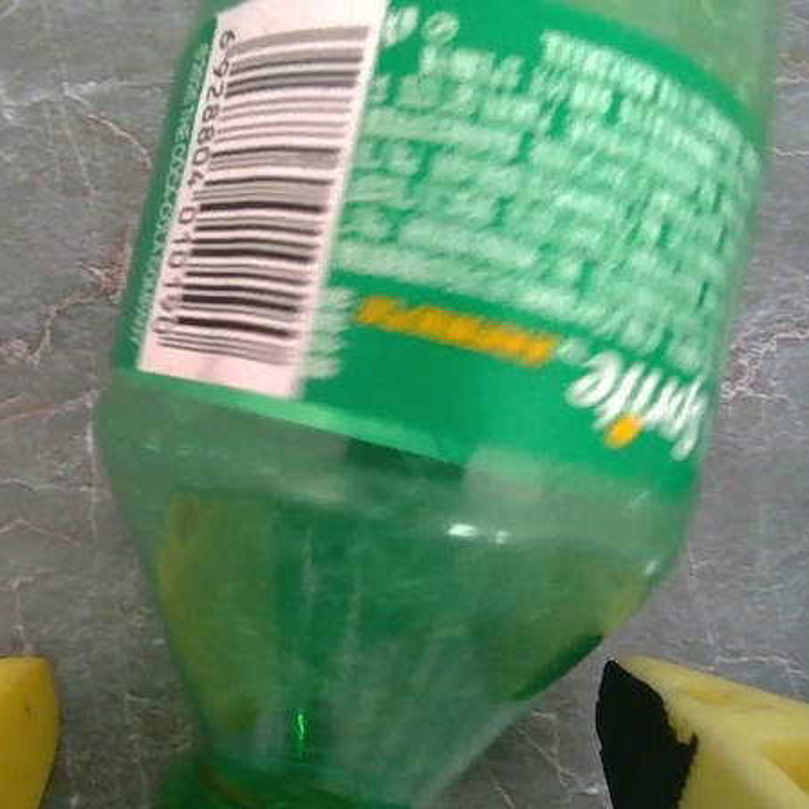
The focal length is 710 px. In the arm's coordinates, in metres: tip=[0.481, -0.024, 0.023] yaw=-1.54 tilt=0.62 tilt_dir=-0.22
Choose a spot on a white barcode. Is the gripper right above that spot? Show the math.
White barcode: pixel (260, 181)
Going straight down, the gripper lands at: (314, 697)
Offset right in the picture ≈ -0.009 m
Offset up in the picture ≈ 0.055 m
Picture right, in the arm's axes = (cos(yaw), sin(yaw)) = (cos(-1.54), sin(-1.54)) = (0.031, -1.000)
Picture up, in the arm's axes = (-sin(yaw), cos(yaw)) = (1.000, 0.031)
Move = offset right × picture right + offset up × picture up = -0.009 × (0.031, -1.000) + 0.055 × (1.000, 0.031) = (0.055, 0.011) m
New position = tip + move = (0.481, -0.024) + (0.055, 0.011) = (0.536, -0.013) m
Distance to move = √(0.055² + 0.011²) = 0.056 m
Lined up (within 0.02 m)? 0.056 ≥ 0.02, so no
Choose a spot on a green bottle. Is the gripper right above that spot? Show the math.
Green bottle: pixel (423, 596)
Going straight down, the gripper lands at: (314, 697)
Offset right in the picture ≈ 0.004 m
Offset up in the picture ≈ 0.016 m
Picture right, in the arm's axes = (cos(yaw), sin(yaw)) = (cos(-1.54), sin(-1.54)) = (0.031, -1.000)
Picture up, in the arm's axes = (-sin(yaw), cos(yaw)) = (1.000, 0.031)
Move = offset right × picture right + offset up × picture up = 0.004 × (0.031, -1.000) + 0.016 × (1.000, 0.031) = (0.016, -0.004) m
New position = tip + move = (0.481, -0.024) + (0.016, -0.004) = (0.497, -0.028) m
Distance to move = √(0.016² + (-0.004)²) = 0.016 m
Lined up (within 0.02 m)? 0.016 < 0.02, so yes
